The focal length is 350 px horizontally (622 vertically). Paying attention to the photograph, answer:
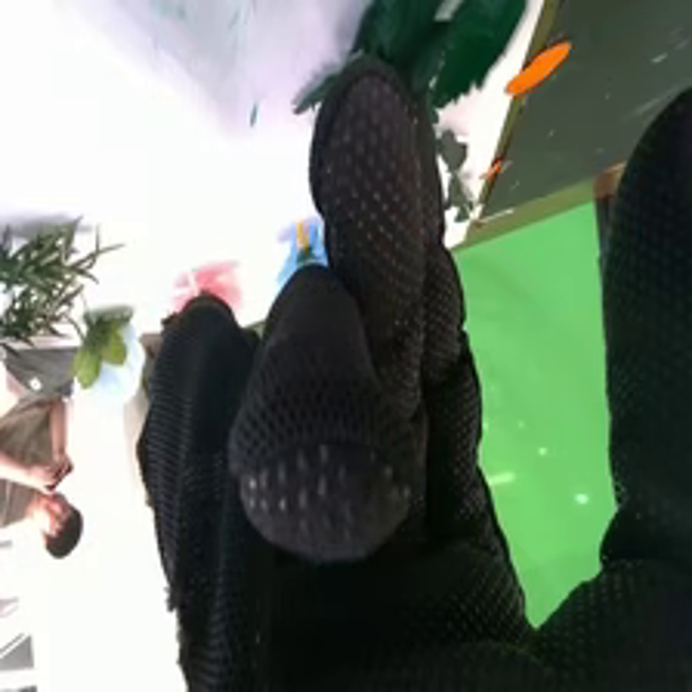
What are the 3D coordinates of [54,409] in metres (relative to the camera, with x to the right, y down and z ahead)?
(-1.676, 0.210, 1.963)

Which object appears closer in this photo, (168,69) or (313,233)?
(168,69)

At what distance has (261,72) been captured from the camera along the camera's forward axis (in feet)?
0.32

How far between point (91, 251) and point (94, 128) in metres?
0.07

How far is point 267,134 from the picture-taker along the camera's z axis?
12.0 centimetres

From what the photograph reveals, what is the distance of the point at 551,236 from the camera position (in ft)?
3.68

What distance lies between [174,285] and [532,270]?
1168 mm

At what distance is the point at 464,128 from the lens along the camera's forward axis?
0.16 m

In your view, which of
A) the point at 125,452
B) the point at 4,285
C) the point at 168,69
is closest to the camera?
the point at 168,69

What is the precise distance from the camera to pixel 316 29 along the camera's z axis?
3.56 inches

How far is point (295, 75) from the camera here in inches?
4.02

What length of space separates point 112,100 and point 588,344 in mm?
1386

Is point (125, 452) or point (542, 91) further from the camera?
point (125, 452)

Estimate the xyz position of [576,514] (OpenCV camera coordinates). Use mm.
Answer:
(794, 336, 1211)

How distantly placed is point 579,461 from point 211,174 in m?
1.40

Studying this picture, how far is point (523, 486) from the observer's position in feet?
4.04

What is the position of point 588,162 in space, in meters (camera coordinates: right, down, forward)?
(0.179, -0.076, 0.259)

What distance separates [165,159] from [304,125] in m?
0.05

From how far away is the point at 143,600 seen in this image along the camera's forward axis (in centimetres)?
263.0

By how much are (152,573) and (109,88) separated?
311.1 cm

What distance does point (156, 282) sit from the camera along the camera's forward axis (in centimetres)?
20.6

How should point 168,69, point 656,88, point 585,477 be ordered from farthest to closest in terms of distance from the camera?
point 585,477 > point 656,88 > point 168,69

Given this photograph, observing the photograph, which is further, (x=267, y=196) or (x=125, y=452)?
(x=125, y=452)
